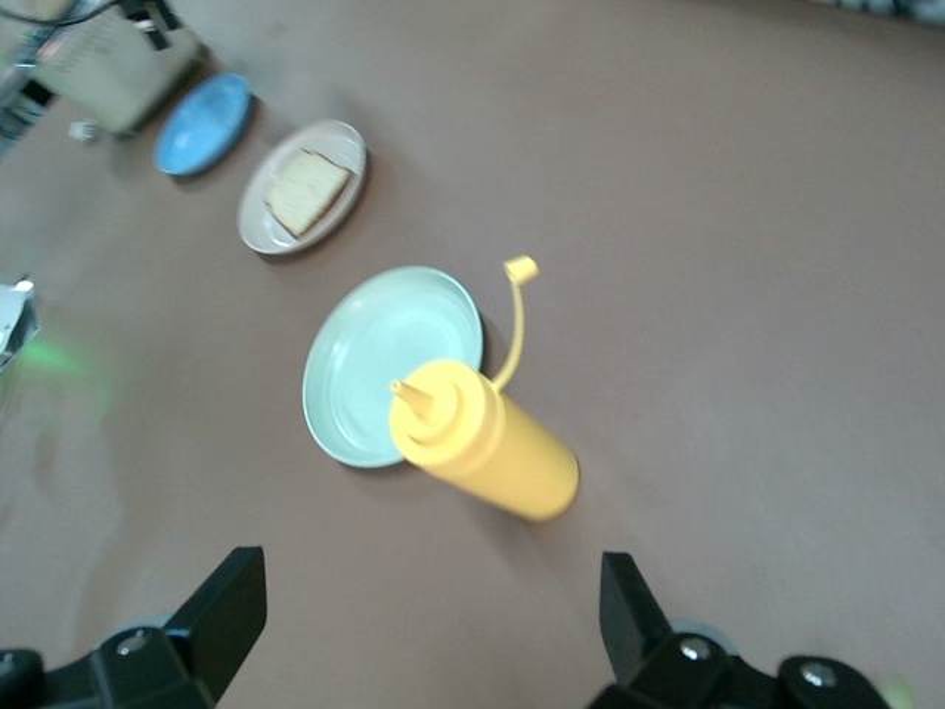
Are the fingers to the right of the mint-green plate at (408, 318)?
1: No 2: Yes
2
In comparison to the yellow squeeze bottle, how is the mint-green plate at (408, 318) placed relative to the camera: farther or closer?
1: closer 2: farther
2
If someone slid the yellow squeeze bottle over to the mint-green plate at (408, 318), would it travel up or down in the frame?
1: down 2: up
2
